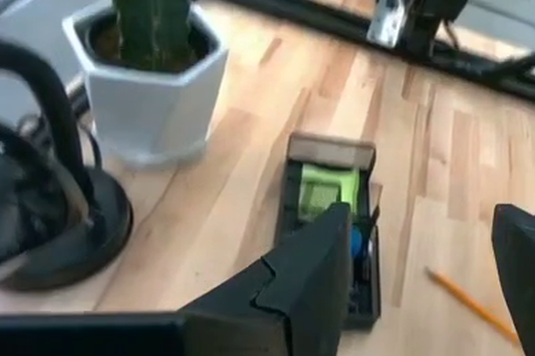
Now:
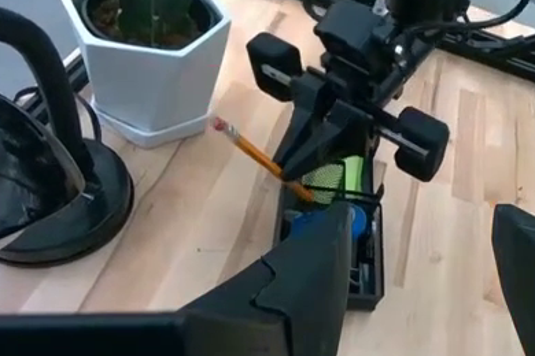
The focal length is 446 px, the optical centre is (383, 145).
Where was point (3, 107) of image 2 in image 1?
[8, 137]
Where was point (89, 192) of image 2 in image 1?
[91, 217]
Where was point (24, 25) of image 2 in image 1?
[28, 55]
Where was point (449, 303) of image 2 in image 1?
[445, 322]
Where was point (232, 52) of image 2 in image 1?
[230, 78]
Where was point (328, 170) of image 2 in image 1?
[324, 192]
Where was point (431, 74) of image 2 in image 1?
[424, 97]
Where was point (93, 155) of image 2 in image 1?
[94, 182]
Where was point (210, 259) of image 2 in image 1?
[208, 282]
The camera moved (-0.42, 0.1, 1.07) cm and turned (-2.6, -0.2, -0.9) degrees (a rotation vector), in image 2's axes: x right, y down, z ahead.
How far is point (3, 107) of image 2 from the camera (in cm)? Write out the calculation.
In image 1: (8, 137)
Lens distortion: too large to triangulate
Depth by eye ≈ 22.2 cm
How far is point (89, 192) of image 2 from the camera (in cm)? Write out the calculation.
In image 1: (91, 217)
Lens distortion: small
Corrected for the turn = (91, 217) rotated by (2.6, 0.2, 0.9) degrees = (94, 192)
Disparity in x = 94 − 89 = 5 px, too small to triangulate
Depth by eye ≈ 39.4 cm
